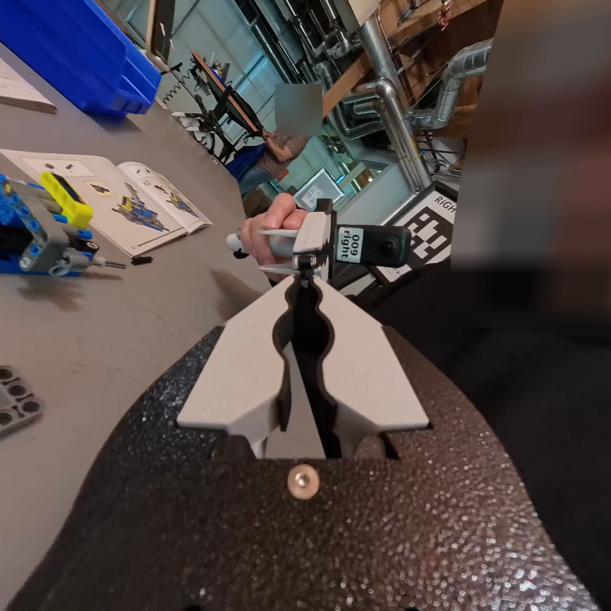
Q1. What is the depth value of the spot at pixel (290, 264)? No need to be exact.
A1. 0.23 meters

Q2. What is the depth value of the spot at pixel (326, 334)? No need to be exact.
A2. 0.10 meters

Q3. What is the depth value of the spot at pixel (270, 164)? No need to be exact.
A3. 2.93 meters

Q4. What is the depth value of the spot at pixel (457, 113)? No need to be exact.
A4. 3.04 meters

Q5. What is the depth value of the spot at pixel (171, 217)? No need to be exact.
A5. 0.31 meters

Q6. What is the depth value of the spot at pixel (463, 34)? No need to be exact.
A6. 2.67 meters

